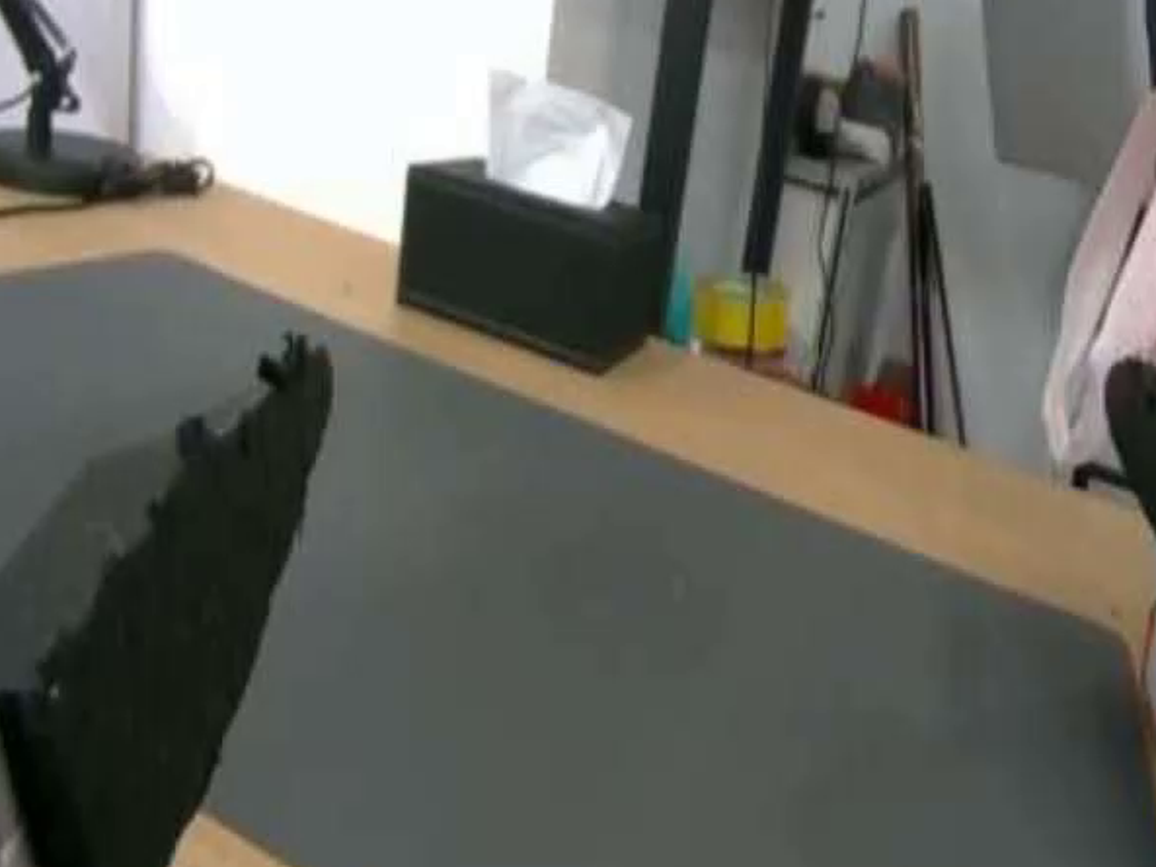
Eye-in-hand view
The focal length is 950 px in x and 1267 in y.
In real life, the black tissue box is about 23.5 cm long.
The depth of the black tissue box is 79.6 cm.
